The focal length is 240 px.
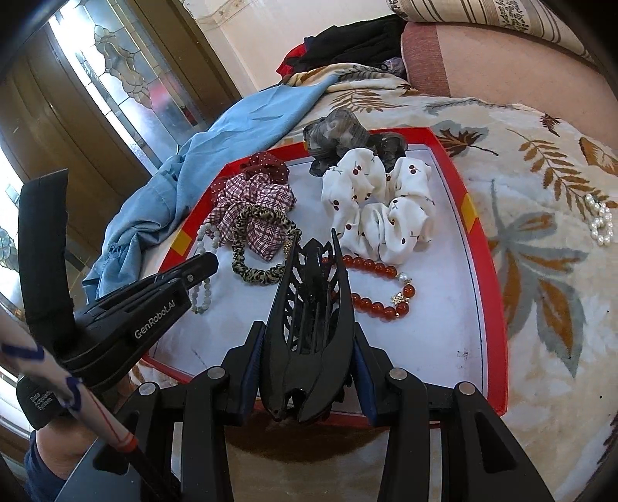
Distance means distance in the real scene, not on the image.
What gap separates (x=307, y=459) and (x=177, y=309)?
110mm

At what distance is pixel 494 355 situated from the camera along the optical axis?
83 mm

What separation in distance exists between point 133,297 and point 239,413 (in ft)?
0.314

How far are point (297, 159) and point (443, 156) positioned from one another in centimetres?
17.1

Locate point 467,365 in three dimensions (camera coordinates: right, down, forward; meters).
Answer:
(0.089, 0.054, 0.099)

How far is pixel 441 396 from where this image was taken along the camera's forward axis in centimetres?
6.5

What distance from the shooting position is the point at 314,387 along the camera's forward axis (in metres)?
0.084

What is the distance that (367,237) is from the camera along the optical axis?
15.1 centimetres

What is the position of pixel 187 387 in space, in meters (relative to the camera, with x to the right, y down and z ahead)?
(-0.040, 0.042, 0.067)

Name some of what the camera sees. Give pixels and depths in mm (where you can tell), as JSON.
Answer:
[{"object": "pearl bracelet", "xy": [600, 223]}, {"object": "white cherry scrunchie", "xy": [379, 201]}, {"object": "red bead bracelet", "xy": [379, 289]}, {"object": "red-rimmed white tray", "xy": [482, 301], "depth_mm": 109}, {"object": "pale green bead bracelet", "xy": [202, 293]}]

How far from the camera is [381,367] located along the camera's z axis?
0.081 metres

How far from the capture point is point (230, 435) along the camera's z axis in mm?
120

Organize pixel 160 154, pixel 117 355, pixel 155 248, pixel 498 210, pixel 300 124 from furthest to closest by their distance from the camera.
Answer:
pixel 160 154 → pixel 300 124 → pixel 155 248 → pixel 498 210 → pixel 117 355

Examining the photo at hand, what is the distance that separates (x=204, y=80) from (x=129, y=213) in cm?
92.8

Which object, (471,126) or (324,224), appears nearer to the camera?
(324,224)

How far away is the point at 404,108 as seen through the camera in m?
0.308

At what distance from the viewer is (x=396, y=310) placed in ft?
0.434

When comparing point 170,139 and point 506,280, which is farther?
point 170,139
